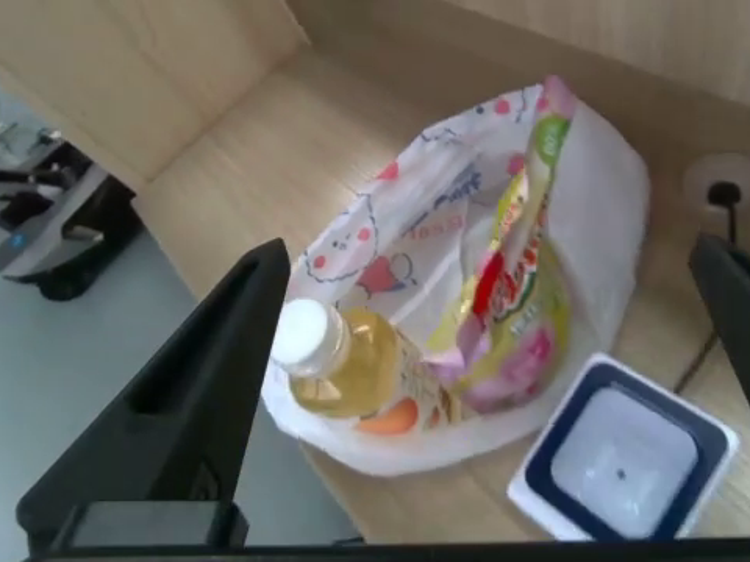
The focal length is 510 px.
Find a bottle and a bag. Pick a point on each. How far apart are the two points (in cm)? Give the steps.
Bottle: pixel (363, 383), depth ≈ 29.0 cm
Bag: pixel (391, 263), depth ≈ 44.1 cm
Offset in the image plane ≈ 7.3 cm
Depth offset = 44.1 - 29.0 = 15.1 cm
Distance = √(offset in the image plane² + depth offset²) = √(7.3² + 15.1²) = 16.8 cm
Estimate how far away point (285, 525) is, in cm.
111.9
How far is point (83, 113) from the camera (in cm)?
59.3
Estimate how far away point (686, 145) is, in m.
0.442
